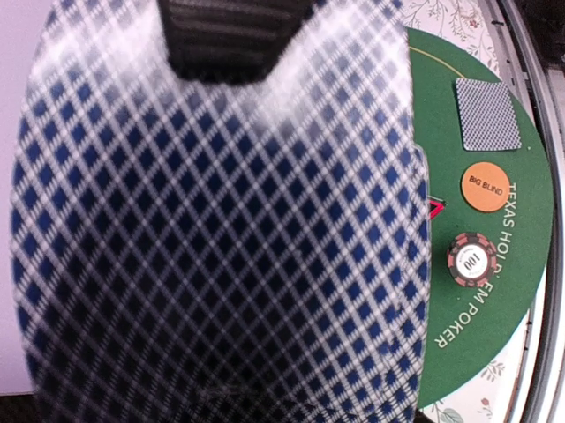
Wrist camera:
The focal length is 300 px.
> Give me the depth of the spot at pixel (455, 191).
Approx. 24.8 centimeters.
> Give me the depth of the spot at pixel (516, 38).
Approx. 26.4 centimeters.
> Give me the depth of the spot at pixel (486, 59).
Approx. 26.5 centimeters.
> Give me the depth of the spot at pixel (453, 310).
Approx. 22.1 centimeters.
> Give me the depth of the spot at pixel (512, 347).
Approx. 18.9 centimeters.
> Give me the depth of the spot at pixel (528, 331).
Approx. 19.3 centimeters.
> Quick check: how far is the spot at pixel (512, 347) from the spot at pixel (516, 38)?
Approx. 36.7 centimeters.
